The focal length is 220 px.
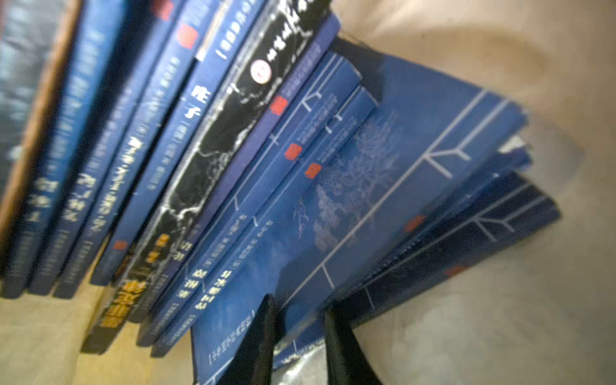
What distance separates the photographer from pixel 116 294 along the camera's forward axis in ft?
0.382

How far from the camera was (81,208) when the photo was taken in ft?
0.305

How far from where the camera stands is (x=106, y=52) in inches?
2.92

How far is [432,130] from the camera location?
0.215 ft

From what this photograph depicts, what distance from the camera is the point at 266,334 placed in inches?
2.86

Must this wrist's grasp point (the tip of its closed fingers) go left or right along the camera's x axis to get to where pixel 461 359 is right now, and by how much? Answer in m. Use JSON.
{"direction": "right", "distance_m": 0.069}

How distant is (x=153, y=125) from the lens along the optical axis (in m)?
0.085

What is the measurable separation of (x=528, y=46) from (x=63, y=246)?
8.76 inches

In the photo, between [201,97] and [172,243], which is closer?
[201,97]

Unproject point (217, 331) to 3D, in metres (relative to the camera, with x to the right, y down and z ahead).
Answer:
(-0.046, 0.075, 0.120)

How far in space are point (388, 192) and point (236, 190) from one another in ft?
0.219

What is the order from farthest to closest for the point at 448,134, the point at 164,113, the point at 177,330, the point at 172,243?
the point at 177,330, the point at 172,243, the point at 164,113, the point at 448,134

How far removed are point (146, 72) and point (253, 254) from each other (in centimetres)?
8.6

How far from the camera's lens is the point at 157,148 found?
8.7 centimetres

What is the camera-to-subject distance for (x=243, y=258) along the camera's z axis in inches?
4.42

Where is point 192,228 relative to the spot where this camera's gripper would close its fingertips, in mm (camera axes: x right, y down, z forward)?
(-54, -32, 12)

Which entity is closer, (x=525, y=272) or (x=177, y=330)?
(x=525, y=272)

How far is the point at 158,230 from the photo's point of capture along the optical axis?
0.099 metres

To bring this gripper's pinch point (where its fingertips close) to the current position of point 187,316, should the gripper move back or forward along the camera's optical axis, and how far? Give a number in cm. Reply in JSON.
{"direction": "forward", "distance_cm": 3.4}

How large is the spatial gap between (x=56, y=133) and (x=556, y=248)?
0.191 m

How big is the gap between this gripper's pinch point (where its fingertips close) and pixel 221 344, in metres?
0.053

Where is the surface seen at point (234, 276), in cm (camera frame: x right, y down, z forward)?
(-3.7, 4.6, 11.9)

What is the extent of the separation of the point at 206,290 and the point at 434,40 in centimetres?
17.6

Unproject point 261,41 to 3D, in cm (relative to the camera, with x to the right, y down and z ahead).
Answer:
(-1.4, -4.7, 7.5)

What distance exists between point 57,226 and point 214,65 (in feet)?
0.313

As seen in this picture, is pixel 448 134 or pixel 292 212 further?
pixel 292 212

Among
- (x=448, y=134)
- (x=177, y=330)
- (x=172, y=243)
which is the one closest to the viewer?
(x=448, y=134)
